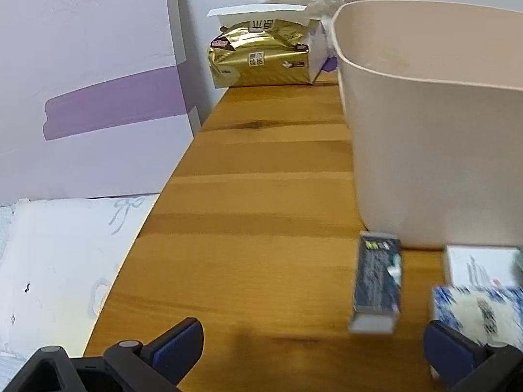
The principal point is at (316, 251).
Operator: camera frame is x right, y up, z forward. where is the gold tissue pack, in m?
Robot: [-0.064, 0.238, 0.409]
